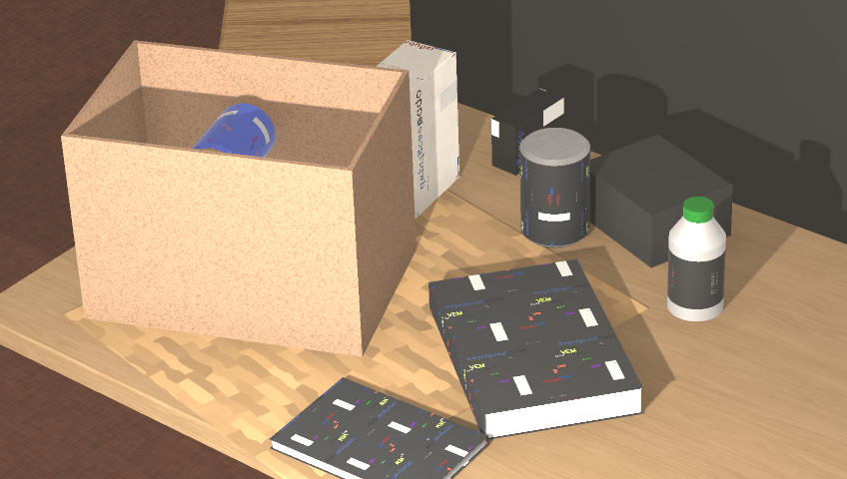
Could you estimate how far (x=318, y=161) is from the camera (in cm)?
265.9

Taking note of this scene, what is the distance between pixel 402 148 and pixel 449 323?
0.639 feet

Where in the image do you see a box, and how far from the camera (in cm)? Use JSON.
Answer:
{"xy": [651, 195], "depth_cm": 265.2}

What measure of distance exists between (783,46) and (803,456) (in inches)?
22.31

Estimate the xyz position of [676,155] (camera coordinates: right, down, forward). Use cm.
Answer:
(27.3, -9.1, 271.7)

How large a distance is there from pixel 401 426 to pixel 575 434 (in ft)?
0.551

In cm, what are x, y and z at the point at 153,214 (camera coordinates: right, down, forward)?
(-26.9, -2.5, 250.7)

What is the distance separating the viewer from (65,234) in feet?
13.796

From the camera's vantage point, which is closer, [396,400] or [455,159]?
[396,400]

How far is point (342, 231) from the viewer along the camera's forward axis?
2455 millimetres

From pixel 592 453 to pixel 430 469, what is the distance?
0.519 feet

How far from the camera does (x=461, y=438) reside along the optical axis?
7.864ft

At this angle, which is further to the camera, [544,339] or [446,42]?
[446,42]

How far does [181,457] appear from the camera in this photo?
3.690m

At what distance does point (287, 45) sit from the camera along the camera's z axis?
12.374 feet

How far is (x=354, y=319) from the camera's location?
251.1cm

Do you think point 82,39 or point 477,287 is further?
point 82,39

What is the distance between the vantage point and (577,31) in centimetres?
294.5
